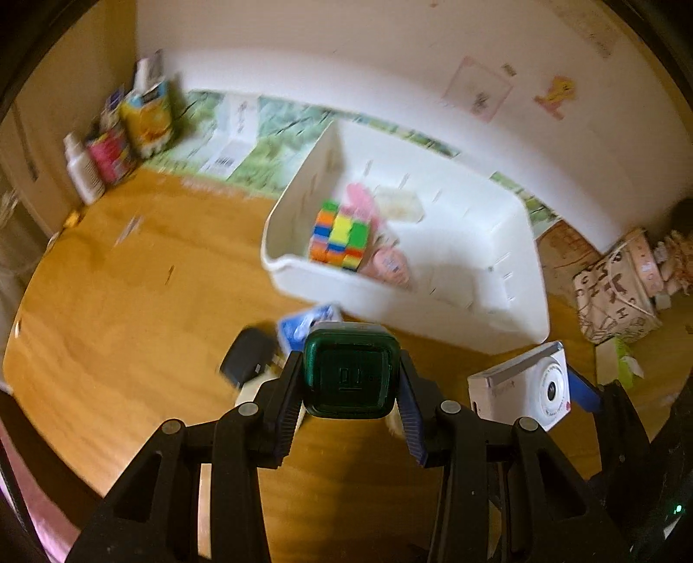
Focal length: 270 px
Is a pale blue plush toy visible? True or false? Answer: false
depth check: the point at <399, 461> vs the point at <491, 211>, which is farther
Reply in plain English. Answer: Given the point at <399, 461> and the point at <491, 211>, the farther one from the lens is the point at <491, 211>.
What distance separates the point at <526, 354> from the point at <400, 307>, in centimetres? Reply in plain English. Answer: The actual distance between the point at <526, 354> and the point at <400, 307> is close to 12.4 cm.
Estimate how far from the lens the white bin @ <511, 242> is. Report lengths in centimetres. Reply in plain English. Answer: The estimated depth of the white bin @ <511, 242> from the camera is 33.7 cm.
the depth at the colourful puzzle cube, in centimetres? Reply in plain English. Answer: Along the camera's viewing axis, the colourful puzzle cube is 25.7 cm out.
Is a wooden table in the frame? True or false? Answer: true
